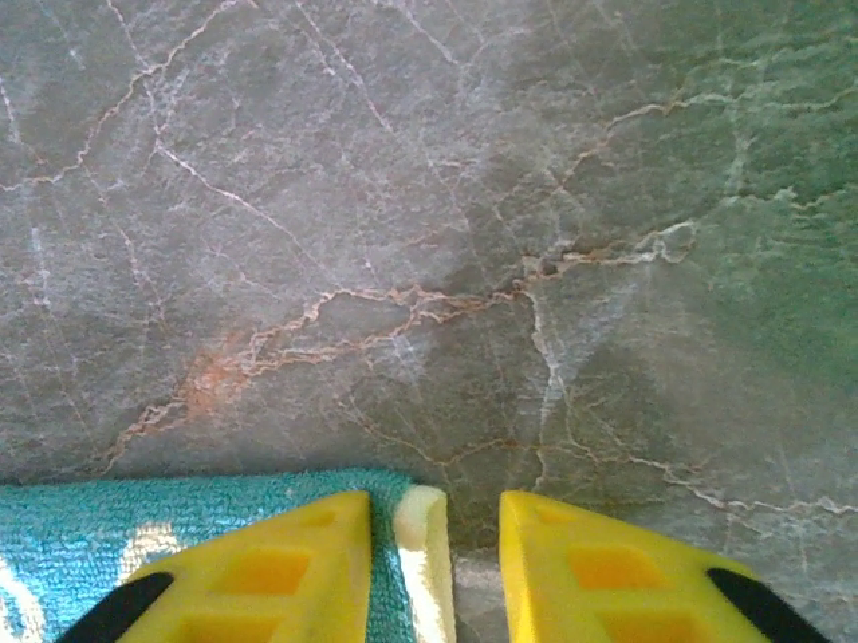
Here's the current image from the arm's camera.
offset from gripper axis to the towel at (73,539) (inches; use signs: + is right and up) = [-2.8, -0.4]
